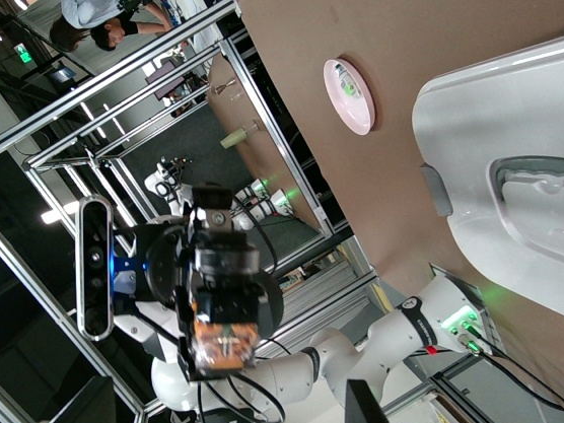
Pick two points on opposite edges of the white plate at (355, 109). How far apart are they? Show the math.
True size: about 17.9 cm
Edge pixels: (332, 58), (368, 131)
Apparent size = sqrt((368 - 332)^2 + (131 - 58)^2) = 81 px
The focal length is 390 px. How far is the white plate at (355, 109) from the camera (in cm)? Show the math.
Distance from the camera = focal length * true size / apparent size = 390 * 17.9 / 81 = 86.2 cm
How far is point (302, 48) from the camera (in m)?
1.011
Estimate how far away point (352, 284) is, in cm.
166.7
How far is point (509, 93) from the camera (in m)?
0.282
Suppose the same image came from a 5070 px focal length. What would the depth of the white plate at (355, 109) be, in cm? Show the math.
Distance from the camera = focal length * true size / apparent size = 5070 * 17.9 / 81 = 1120.4 cm
